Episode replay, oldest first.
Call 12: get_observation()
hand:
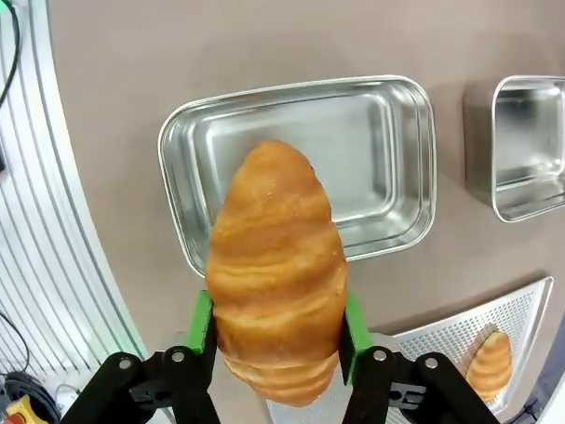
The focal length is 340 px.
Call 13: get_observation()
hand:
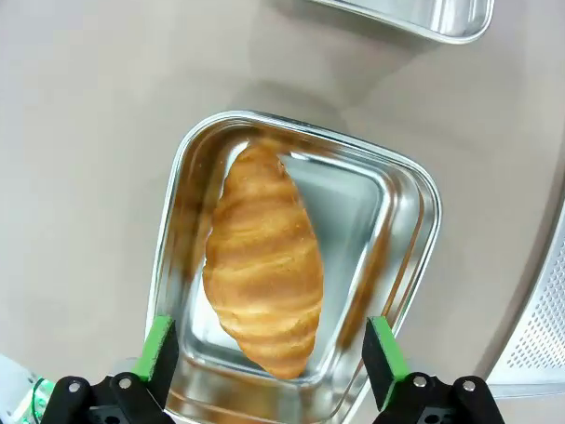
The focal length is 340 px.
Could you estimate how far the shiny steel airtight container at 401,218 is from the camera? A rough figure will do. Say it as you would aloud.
One hundred seventy-nine millimetres.
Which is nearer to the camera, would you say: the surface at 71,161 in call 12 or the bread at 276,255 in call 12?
The bread at 276,255 in call 12.
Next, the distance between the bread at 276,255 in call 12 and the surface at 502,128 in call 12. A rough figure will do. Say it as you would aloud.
Two hundred eighty-nine millimetres.
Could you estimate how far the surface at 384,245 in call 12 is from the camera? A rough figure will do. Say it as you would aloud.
Two hundred forty-six millimetres.
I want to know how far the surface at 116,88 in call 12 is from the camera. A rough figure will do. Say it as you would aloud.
Two hundred thirty-one millimetres.
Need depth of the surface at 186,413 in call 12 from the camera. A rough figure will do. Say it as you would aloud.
Seventy-six millimetres.
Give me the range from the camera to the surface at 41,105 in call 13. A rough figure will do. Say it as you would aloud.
One hundred ninety-one millimetres.
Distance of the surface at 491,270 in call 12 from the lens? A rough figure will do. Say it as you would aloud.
Three hundred thirty-five millimetres.
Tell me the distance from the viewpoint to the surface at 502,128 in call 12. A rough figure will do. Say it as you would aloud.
Two hundred seventy-six millimetres.
